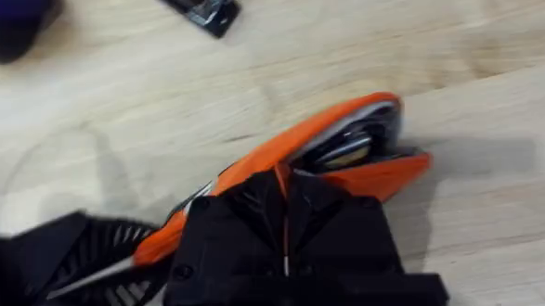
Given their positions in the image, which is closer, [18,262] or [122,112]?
[18,262]

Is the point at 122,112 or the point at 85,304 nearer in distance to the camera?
the point at 85,304

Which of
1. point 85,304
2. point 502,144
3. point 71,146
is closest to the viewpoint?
point 85,304

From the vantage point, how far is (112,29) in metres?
0.380

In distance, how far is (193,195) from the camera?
329 mm

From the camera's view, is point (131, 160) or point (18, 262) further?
point (131, 160)

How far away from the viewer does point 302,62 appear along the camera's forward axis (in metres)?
0.322

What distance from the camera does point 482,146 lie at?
0.907 feet

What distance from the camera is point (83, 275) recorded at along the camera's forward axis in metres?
0.222

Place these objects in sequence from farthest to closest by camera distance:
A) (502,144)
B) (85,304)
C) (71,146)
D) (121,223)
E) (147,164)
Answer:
(71,146)
(147,164)
(502,144)
(121,223)
(85,304)

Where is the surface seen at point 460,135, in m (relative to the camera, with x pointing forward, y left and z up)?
(0.282, -0.158, 0.015)

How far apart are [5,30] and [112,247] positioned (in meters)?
0.297

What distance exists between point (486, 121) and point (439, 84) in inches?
1.90

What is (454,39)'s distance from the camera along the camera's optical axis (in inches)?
11.50

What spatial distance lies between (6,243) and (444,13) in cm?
37.7

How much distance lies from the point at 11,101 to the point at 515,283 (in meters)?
0.536

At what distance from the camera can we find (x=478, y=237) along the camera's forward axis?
26.9cm

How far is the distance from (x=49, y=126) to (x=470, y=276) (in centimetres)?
44.1

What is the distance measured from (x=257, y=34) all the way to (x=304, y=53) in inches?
2.08

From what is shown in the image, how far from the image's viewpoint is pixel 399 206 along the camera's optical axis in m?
0.286

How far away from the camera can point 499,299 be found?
0.852 ft

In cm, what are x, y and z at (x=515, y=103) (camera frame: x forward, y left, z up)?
(27.4, -20.1, 4.1)

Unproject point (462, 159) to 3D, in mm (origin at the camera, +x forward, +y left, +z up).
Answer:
(279, -159, -5)
